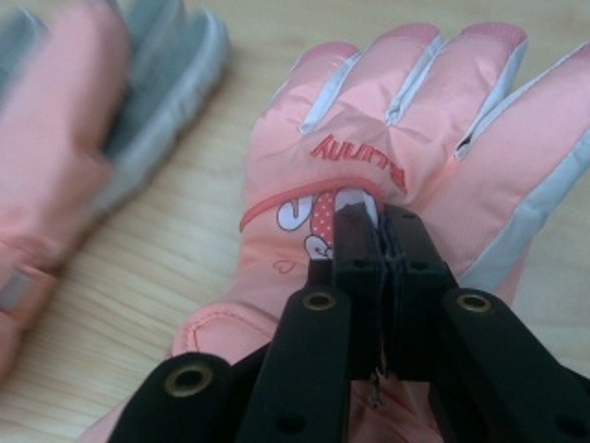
distance from the point at (412, 61) to the point at (349, 298) (mm): 119
measured distance the point at (45, 120) to the point at (345, 144) (mm): 107
the point at (353, 78) to the point at (129, 392) dist (mm): 145
